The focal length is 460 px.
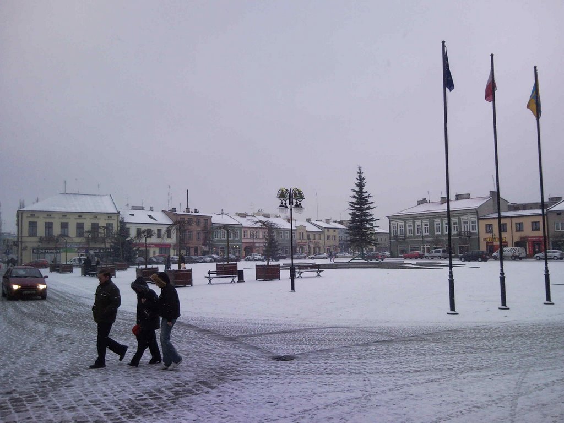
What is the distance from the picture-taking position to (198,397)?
236 inches

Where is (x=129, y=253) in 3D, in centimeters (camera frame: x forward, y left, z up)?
(6103, 2026, -553)

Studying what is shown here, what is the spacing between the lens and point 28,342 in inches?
396

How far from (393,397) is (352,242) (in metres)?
51.4

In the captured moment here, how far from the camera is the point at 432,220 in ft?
245

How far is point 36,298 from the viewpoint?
20.2 m

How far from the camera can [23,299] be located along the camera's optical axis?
19750 mm

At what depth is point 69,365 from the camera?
7.79 meters

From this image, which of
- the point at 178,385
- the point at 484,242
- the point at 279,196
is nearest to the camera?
the point at 178,385

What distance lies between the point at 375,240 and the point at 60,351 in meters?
51.7

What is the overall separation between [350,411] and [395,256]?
245 ft

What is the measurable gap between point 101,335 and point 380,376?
4.55 meters

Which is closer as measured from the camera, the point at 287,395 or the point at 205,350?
the point at 287,395

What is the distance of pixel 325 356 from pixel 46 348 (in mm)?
5683

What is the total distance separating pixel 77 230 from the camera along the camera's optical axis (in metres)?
69.3

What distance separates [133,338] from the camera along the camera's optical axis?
1045 cm

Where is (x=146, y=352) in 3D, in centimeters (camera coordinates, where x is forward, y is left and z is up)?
(896, 265, -275)

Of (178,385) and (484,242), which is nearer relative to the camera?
(178,385)

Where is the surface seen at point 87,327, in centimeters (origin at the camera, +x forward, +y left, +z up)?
(1221, 518, -309)

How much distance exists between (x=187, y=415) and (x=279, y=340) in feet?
15.8

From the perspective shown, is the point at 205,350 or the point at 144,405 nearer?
the point at 144,405

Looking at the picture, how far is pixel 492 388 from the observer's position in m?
6.20

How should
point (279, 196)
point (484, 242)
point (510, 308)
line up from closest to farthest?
1. point (510, 308)
2. point (279, 196)
3. point (484, 242)
